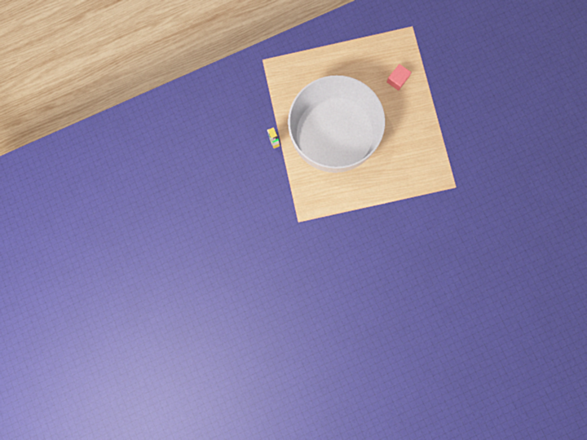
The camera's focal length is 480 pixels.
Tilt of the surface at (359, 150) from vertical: 90 degrees
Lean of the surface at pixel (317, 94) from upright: 14 degrees
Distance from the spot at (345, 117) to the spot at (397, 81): 0.12m
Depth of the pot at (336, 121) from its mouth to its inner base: 0.07m
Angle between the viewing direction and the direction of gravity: 8 degrees
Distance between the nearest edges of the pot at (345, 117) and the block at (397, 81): 0.06m
